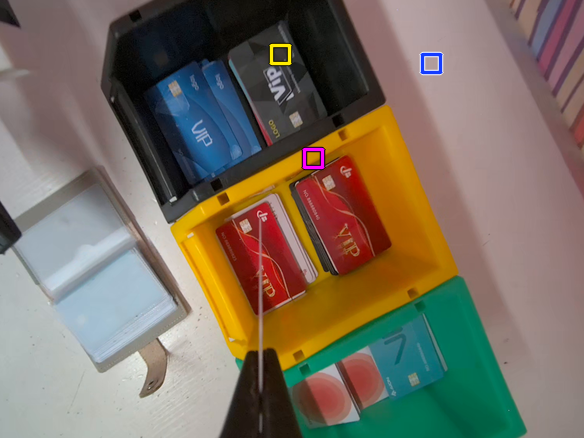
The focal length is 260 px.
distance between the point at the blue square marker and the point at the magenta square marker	179 mm.
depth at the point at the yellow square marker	223 mm.
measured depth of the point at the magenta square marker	174 mm.
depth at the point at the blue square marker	263 mm.
